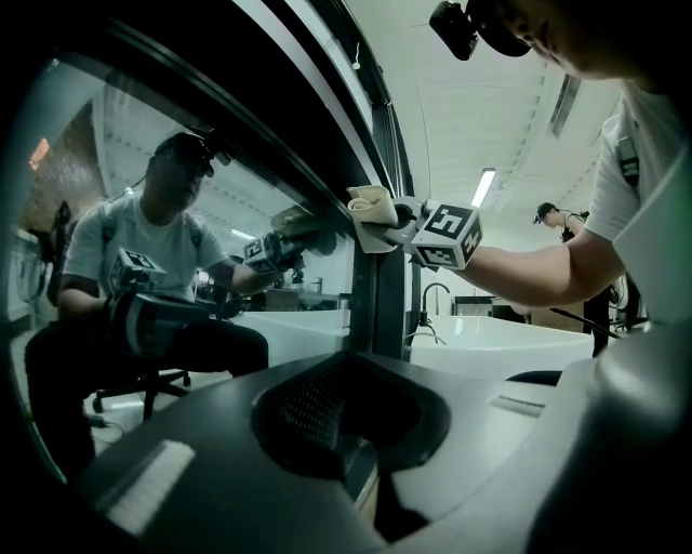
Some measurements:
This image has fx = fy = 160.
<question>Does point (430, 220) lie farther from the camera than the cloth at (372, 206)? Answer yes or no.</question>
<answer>No.</answer>
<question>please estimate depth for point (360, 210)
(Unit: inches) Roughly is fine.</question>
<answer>10</answer>
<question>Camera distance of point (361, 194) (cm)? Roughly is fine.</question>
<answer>25</answer>
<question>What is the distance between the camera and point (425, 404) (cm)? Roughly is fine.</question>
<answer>5</answer>
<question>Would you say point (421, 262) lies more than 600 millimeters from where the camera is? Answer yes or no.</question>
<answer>No.</answer>
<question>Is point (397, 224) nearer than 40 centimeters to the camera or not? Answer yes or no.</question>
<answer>Yes.</answer>
